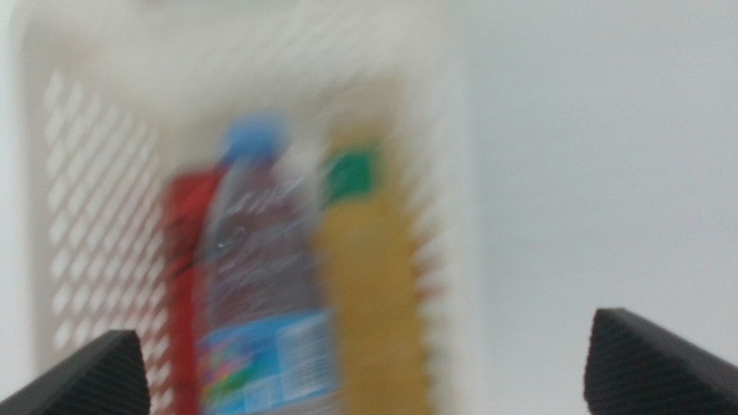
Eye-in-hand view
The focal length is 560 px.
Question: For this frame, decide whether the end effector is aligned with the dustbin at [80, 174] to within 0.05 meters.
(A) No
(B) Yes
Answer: (A)

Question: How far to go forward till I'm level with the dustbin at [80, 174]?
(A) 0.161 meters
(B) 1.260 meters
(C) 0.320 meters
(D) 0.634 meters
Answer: (A)

